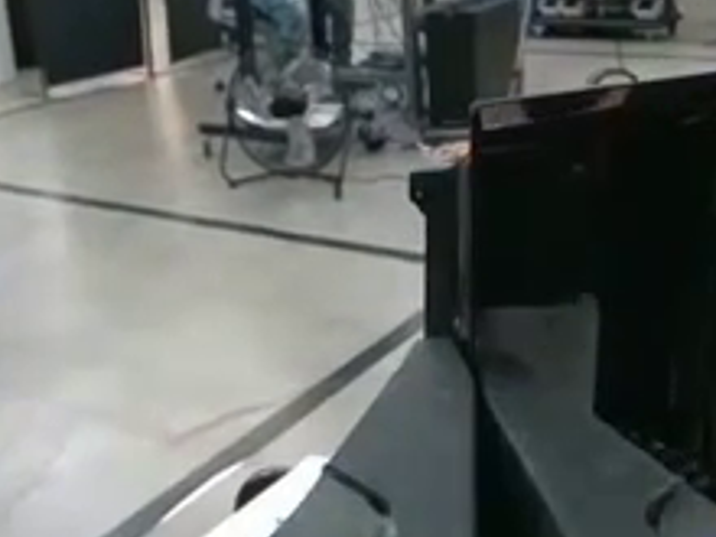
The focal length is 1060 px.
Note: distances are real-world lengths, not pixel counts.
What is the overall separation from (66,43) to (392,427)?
17.623 feet

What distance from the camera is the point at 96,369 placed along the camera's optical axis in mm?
2760

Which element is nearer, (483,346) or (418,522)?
(418,522)

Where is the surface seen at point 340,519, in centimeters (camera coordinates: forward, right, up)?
(7.0, -0.1, -1.6)

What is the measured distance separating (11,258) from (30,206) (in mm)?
577

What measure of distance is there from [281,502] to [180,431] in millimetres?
2118

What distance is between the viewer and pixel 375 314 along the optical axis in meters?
2.96

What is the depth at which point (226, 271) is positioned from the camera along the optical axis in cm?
333.4

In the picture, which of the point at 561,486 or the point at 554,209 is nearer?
the point at 561,486

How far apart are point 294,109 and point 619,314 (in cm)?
415.2

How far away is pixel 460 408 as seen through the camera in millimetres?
89

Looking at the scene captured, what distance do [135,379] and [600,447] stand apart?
2682mm

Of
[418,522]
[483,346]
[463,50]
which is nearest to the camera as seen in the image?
[418,522]

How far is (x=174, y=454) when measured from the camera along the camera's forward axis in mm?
2342

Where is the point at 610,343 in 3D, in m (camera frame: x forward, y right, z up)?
(0.125, 0.030, -0.009)

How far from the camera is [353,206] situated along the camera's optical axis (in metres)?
3.80

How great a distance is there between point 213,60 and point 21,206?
1934 mm

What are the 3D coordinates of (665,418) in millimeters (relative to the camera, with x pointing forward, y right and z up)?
(133, 39, -19)

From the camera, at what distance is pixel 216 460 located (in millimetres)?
2314

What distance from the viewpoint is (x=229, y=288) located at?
3.19 m

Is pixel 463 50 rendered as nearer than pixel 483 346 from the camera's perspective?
No

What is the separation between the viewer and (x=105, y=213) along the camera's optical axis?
395.0 cm

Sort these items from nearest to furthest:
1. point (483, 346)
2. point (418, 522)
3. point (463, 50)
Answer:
1. point (418, 522)
2. point (483, 346)
3. point (463, 50)
